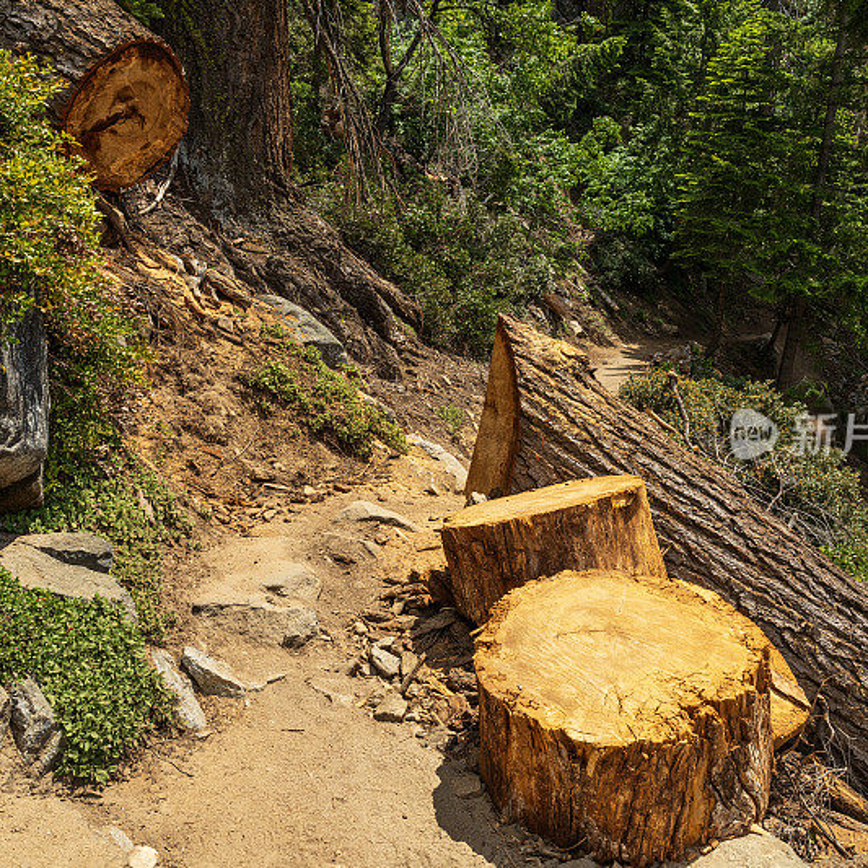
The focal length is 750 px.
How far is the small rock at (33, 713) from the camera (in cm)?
303.7
